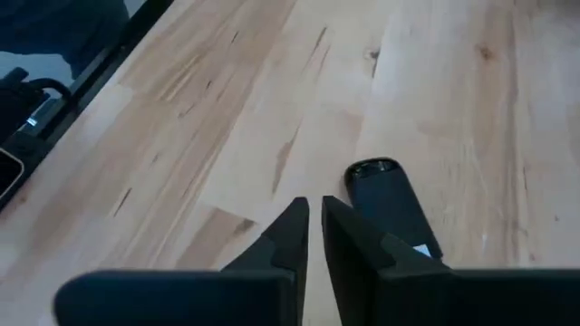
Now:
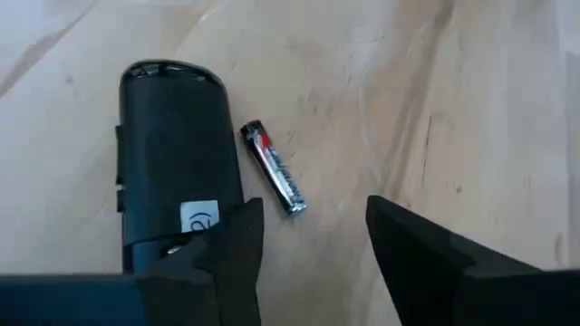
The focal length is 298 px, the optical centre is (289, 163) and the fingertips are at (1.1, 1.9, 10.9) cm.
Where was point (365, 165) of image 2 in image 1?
[491, 208]
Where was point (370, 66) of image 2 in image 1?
[474, 136]
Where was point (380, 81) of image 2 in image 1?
[483, 145]
